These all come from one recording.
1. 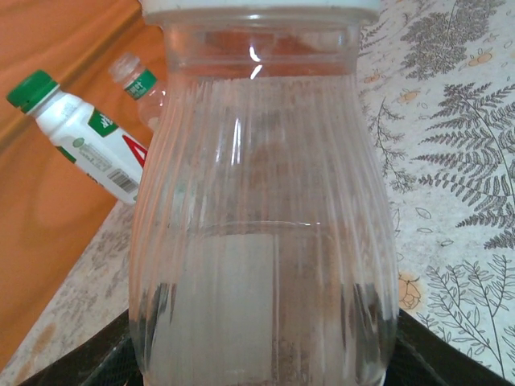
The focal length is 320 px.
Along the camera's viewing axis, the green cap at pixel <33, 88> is 27 cm out.
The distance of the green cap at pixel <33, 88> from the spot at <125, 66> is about 13 cm.
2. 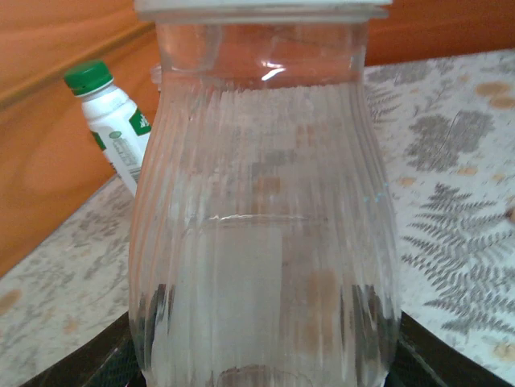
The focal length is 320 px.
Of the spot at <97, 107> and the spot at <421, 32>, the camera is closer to the spot at <97, 107>.
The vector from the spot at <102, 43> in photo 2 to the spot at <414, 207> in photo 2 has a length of 59 cm.
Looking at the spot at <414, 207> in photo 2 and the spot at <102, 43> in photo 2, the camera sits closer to the spot at <414, 207> in photo 2.
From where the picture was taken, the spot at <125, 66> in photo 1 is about 37 cm away.
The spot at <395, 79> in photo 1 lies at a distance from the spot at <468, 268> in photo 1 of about 21 cm.
